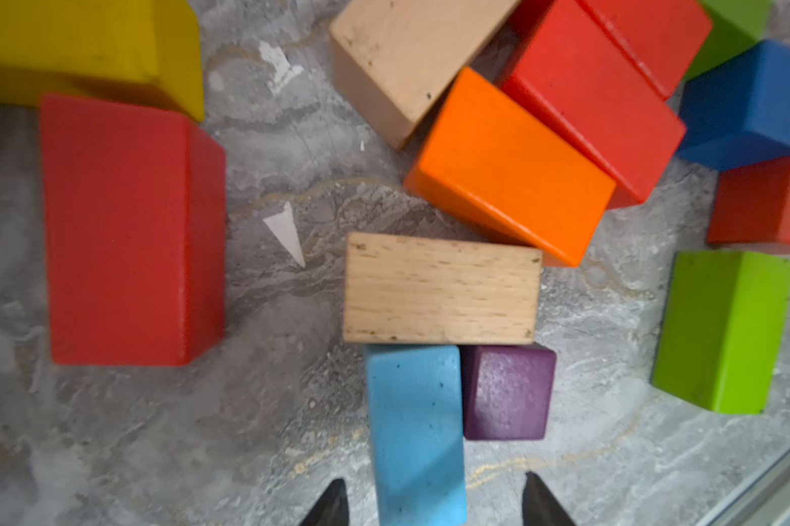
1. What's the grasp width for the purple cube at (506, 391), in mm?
30 millimeters
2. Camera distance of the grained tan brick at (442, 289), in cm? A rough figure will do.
10 centimeters
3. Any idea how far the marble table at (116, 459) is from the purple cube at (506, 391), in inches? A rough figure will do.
5 inches
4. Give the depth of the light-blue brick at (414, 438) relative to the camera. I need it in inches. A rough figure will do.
4 inches
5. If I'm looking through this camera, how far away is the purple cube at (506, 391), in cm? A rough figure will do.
11 centimeters
